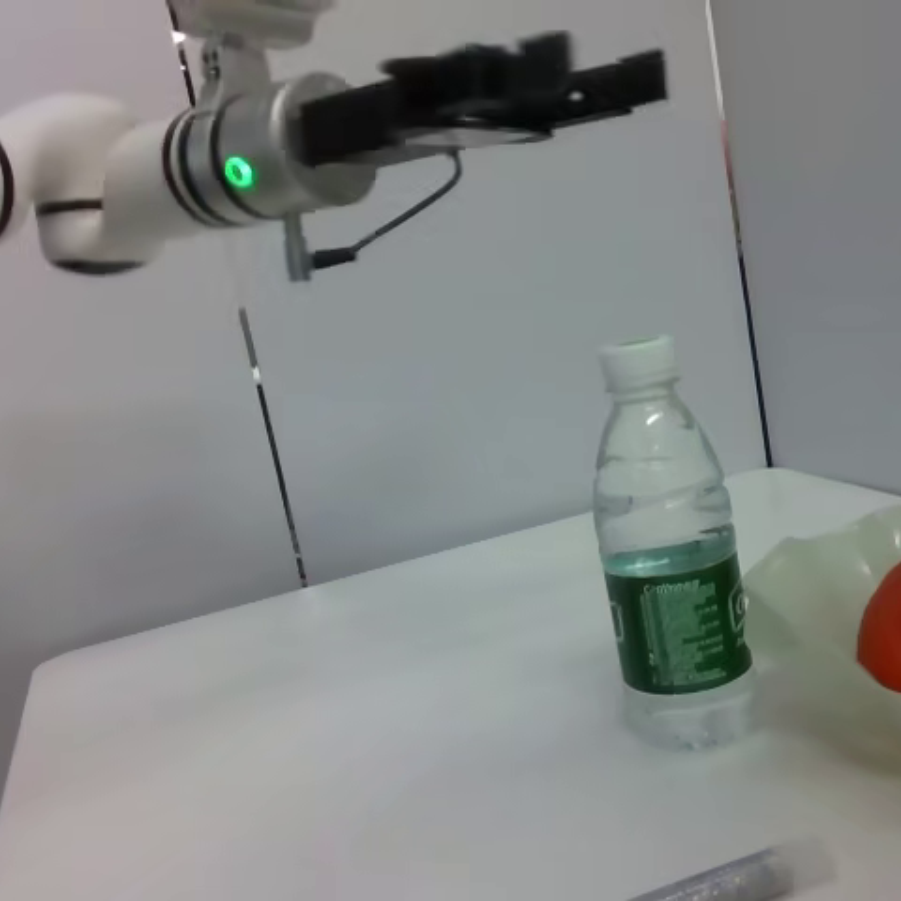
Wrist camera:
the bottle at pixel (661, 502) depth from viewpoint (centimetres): 48
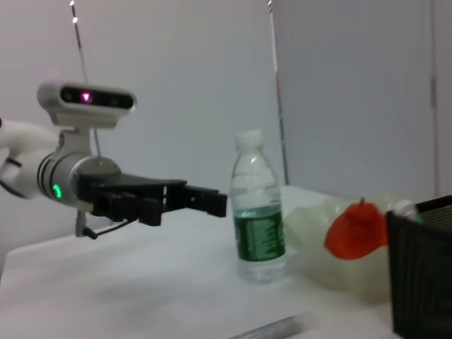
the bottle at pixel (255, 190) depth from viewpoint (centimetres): 49
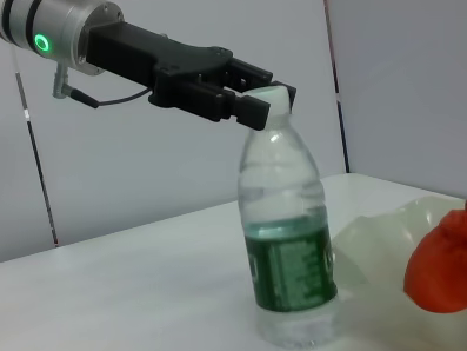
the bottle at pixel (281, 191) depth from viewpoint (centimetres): 48
